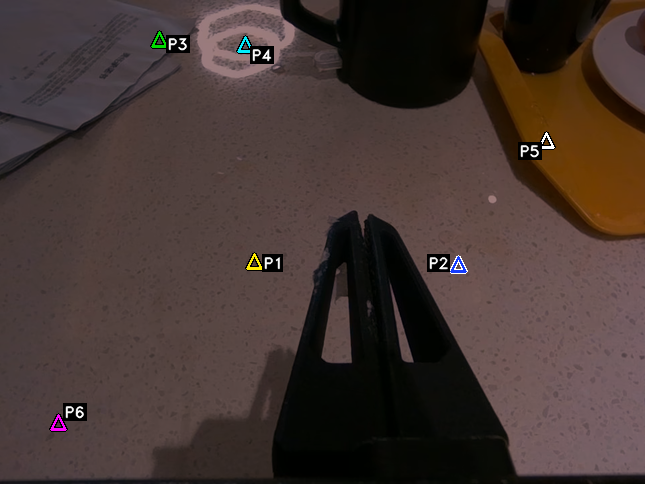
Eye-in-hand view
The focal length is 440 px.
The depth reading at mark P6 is 272 millimetres.
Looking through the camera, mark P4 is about 485 millimetres away.
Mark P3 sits 486 millimetres from the camera.
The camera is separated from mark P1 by 332 millimetres.
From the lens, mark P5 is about 359 millimetres away.
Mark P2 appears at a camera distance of 327 millimetres.
